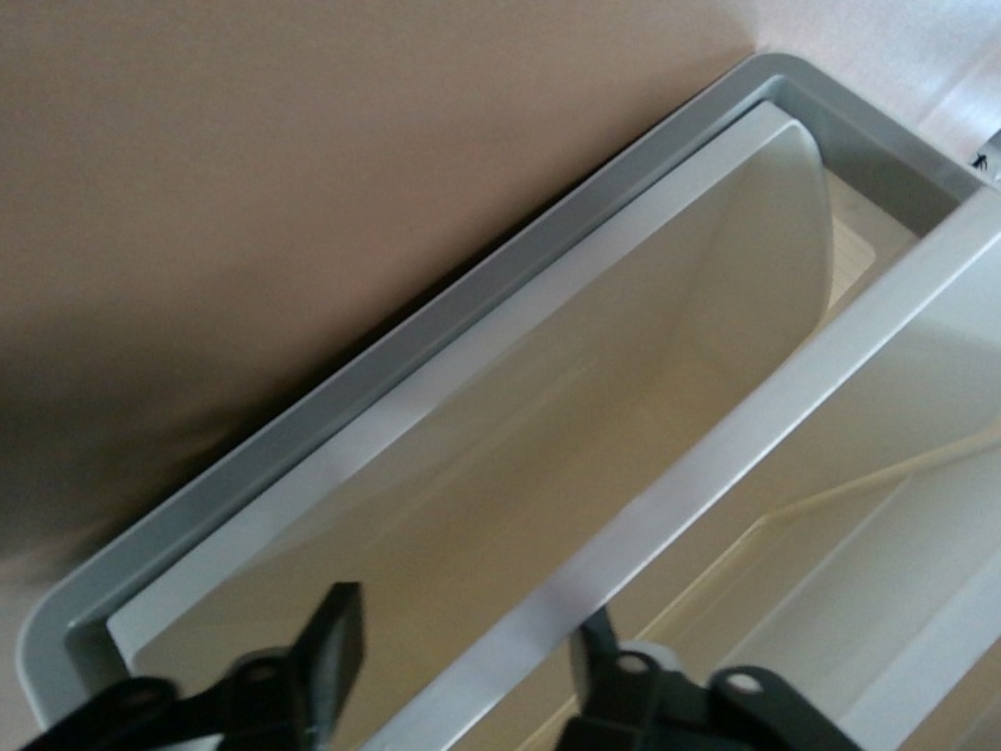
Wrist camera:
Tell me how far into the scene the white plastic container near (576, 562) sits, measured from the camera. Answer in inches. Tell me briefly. It's roughly 5.1 in from the lens.
